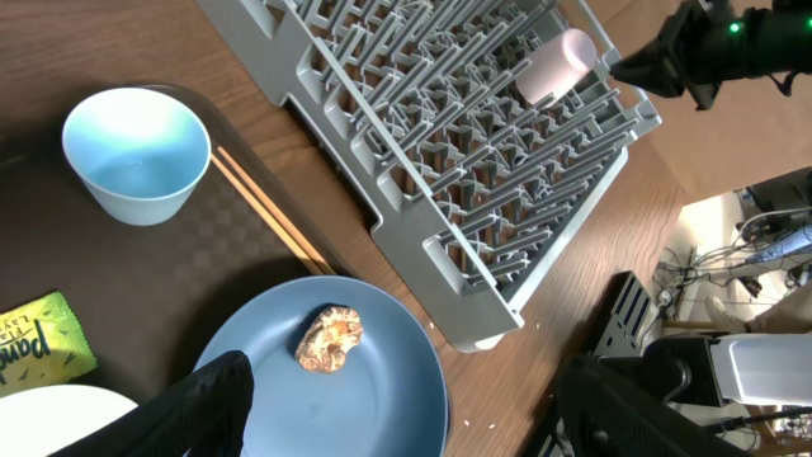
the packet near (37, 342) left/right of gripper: Left
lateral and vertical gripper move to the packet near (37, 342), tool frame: 9 in left; 4 in down
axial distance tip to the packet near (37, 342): 5 in
